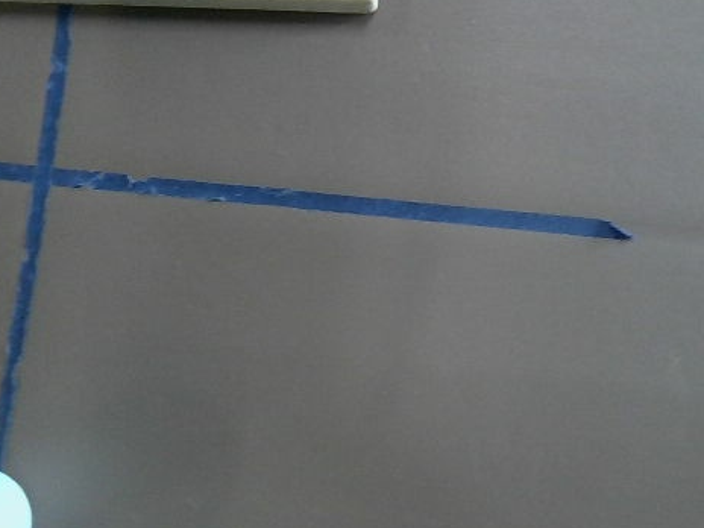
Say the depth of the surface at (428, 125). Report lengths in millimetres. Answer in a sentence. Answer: From where the picture was taken, the surface at (428, 125) is about 377 millimetres away.
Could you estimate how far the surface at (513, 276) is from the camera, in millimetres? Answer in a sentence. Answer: Relative to the camera, the surface at (513, 276) sits at a depth of 370 millimetres.
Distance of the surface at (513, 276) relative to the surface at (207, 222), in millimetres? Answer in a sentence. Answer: The actual distance between the surface at (207, 222) and the surface at (513, 276) is close to 168 millimetres.
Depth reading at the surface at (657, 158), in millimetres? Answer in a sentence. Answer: The distance between the lens and the surface at (657, 158) is 366 millimetres.
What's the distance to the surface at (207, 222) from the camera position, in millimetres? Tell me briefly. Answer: The depth of the surface at (207, 222) is 385 millimetres.
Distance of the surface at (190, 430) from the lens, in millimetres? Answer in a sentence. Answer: Looking through the camera, the surface at (190, 430) is about 381 millimetres away.
